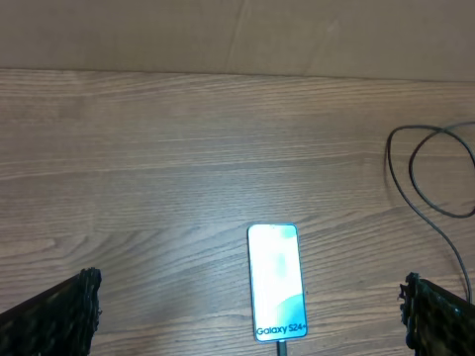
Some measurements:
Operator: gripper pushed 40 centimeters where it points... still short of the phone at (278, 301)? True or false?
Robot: False.
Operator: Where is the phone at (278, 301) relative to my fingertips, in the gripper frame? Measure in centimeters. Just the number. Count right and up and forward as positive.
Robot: +3.4, -28.0, +25.8
